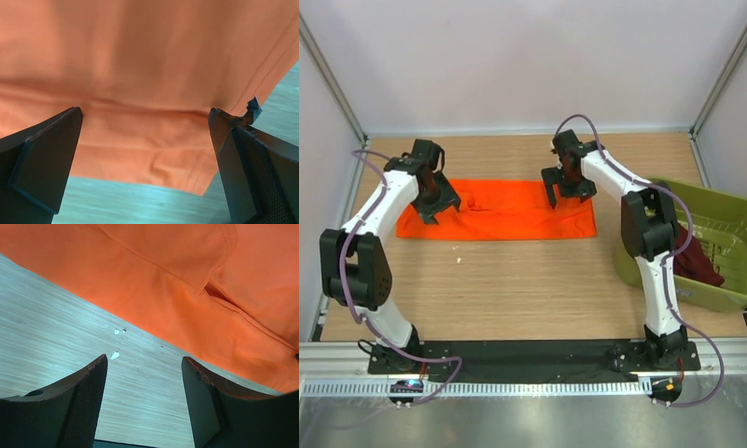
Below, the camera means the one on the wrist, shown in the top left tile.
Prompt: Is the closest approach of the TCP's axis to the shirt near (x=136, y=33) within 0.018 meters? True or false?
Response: false

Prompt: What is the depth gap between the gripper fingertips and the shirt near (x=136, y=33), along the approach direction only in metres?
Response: 0.04

